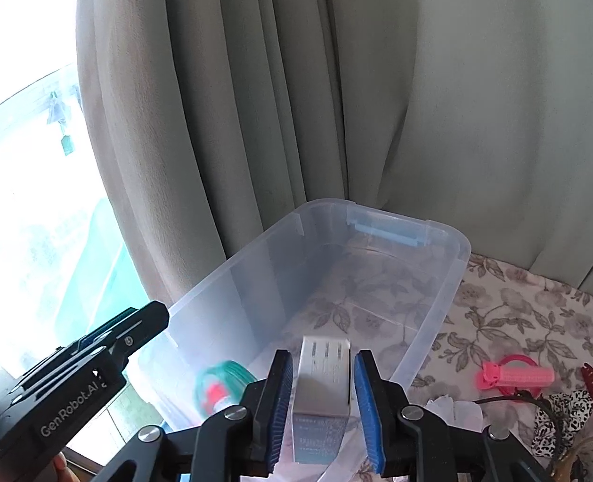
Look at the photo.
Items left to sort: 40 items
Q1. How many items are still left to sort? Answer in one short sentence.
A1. There are 40 items left to sort.

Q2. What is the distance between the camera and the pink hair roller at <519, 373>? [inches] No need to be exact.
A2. roughly 9in

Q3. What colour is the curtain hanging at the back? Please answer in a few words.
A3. Grey

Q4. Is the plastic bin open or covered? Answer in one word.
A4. Open

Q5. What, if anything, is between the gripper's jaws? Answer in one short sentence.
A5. A small white box is between the gripper's jaws.

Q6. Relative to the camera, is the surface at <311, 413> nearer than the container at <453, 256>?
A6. yep

